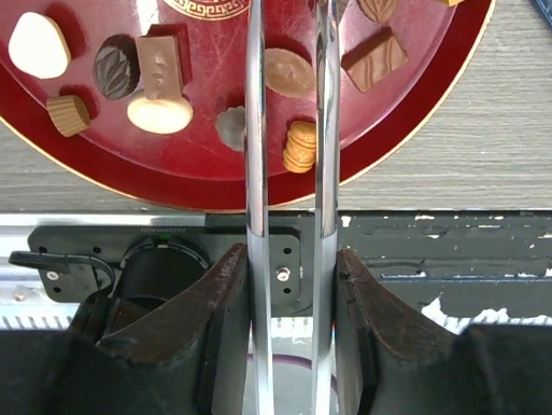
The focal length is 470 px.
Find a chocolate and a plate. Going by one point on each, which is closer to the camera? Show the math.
Chocolate: pixel (117, 73), depth ~ 26.2 cm
Plate: pixel (178, 170), depth ~ 31.6 cm
Compare the depths: 26.2 < 31.6
Closer to the camera: chocolate
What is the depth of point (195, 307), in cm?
9.3
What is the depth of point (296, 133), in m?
0.29
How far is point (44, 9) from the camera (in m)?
0.26
